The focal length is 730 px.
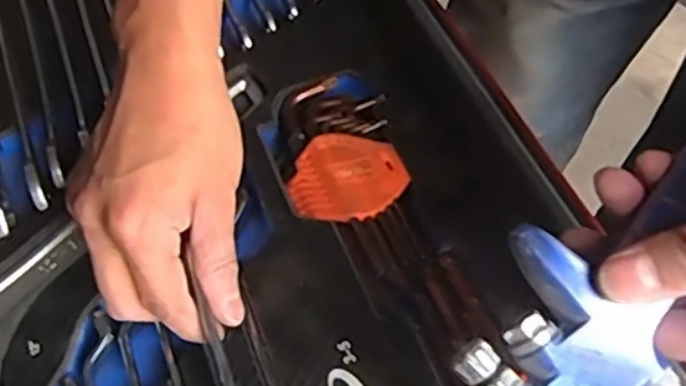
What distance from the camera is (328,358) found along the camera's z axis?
35.2 centimetres

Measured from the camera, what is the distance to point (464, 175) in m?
0.418

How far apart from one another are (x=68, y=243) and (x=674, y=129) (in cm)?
49.5

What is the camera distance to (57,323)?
355mm

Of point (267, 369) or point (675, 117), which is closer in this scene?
point (267, 369)

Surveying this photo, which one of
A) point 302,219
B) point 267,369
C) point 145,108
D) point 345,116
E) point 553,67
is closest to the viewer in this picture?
point 145,108

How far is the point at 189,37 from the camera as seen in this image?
1.033 feet

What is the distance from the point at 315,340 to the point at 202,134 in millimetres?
117

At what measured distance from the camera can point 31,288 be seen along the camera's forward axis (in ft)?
1.221

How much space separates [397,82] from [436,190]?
0.082 metres

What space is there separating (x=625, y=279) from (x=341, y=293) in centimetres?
15.7

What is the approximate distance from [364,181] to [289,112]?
73 millimetres

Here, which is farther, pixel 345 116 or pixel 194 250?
pixel 345 116

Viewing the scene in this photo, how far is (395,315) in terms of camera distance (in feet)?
1.215

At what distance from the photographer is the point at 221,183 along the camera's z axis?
32.8 cm

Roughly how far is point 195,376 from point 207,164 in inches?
4.14

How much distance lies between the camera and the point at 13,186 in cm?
43.6

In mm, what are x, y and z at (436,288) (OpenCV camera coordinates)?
(47, 50, 385)

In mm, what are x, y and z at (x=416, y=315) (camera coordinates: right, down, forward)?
(36, 62, 372)

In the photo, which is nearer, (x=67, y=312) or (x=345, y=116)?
(x=67, y=312)

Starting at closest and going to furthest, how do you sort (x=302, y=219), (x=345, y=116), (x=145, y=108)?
(x=145, y=108), (x=302, y=219), (x=345, y=116)

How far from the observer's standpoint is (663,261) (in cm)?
24.1

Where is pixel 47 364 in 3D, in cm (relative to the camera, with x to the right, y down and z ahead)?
(-14.6, 8.5, 34.0)
